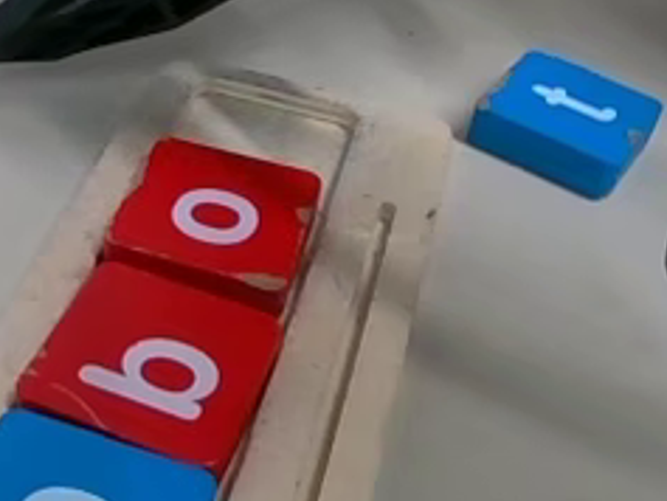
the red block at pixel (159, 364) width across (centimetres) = 3
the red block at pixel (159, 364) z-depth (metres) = 0.17
